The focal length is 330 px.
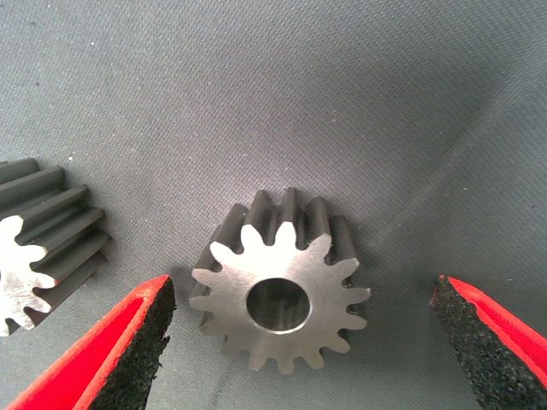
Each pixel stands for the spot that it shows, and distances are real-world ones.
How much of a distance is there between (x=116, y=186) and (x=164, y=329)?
0.042 m

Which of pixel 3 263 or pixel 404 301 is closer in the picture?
pixel 3 263

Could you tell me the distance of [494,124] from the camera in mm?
79

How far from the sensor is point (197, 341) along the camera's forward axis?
11.0 cm

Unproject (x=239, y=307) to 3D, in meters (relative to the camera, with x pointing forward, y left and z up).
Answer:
(0.076, 0.008, -0.022)

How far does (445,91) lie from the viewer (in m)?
0.077

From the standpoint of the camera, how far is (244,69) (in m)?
0.079

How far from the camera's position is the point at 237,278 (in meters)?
0.073

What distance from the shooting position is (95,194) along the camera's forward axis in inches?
3.69

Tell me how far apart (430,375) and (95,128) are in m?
0.127

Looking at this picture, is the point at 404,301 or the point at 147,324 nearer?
the point at 147,324

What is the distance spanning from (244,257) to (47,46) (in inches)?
2.83

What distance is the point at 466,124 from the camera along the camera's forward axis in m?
0.079

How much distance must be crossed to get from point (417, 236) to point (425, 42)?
0.159 feet

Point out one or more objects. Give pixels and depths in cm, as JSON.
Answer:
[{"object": "mat", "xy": [342, 102], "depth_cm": 8.0}, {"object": "gear", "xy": [282, 299], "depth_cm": 8.7}]

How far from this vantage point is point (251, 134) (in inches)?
3.33

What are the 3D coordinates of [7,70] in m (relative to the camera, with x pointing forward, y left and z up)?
(0.084, 0.069, 0.036)
